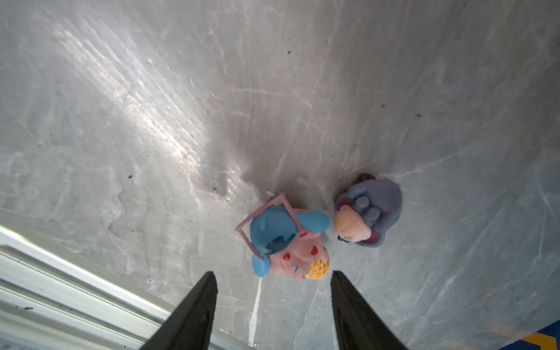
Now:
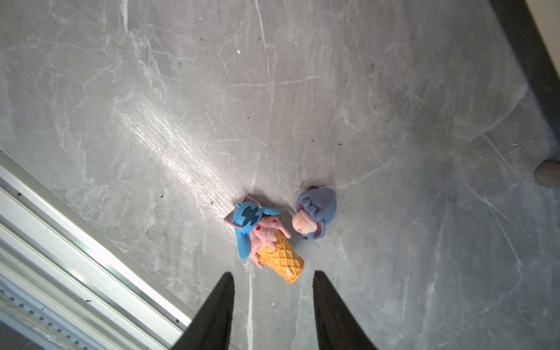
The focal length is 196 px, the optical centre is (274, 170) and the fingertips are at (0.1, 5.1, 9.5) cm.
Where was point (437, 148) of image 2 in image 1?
[531, 133]
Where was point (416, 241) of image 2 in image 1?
[457, 238]
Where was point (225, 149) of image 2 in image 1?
[242, 106]
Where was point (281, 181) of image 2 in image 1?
[322, 163]
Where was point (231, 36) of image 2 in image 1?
out of view
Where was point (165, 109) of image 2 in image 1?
[125, 11]
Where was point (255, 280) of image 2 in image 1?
[266, 279]
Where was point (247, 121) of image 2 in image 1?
[286, 59]
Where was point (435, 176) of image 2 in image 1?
[511, 168]
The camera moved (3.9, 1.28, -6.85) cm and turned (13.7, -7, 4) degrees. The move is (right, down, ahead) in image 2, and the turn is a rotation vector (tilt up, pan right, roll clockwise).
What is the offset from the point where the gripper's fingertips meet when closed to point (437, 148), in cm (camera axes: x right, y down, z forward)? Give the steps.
Match in image 1: (531, 133)
Lens distortion: small
Without the rotation = (531, 133) rotated by (-13.7, 7, -4) degrees = (596, 156)
Disparity in x = 596 - 437 = 159 px
Pixels from centre = 596 - 274 = 322 px
Depth = (focal length * move right - pixels from centre * move ahead) / disparity = (196 * 3.9 - 322 * (-6.85)) / 159 = (764.4 - (-2205.7)) / 159 = 2970.1 / 159 = 18.7 cm
Right of the camera = (x - centre x) * depth / focal length = (437 - 274) * 18.7 / 196 = 15.6 cm
Down from the camera = (y - centre y) * depth / focal length = (148 - 170) * 18.7 / 196 = -2.1 cm
From the fingertips = (right, down, depth) - fingertips = (15.6, -2.1, 18.7) - (0.1, 5.1, 9.5) = (15.5, -7.2, 9.2) cm
Between the fingers? no
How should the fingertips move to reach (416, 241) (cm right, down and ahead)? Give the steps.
Match in image 1: (457, 238)
Lens distortion: small
Without the rotation = (457, 238) rotated by (-13.7, 7, -4) degrees = (545, 294)
Disparity in x = 545 - 416 = 129 px
Pixels from centre = 545 - 274 = 271 px
Depth = (focal length * move right - pixels from centre * move ahead) / disparity = (196 * 3.9 - 271 * (-6.85)) / 129 = (764.4 - (-1856.35)) / 129 = 2620.75 / 129 = 20.3 cm
Right of the camera: about 14.8 cm
Down from the camera: about 6.9 cm
From the fingertips = (right, down, depth) - fingertips = (14.8, 6.9, 20.3) - (0.1, 5.1, 9.5) = (14.7, 1.8, 10.8) cm
Between the fingers? no
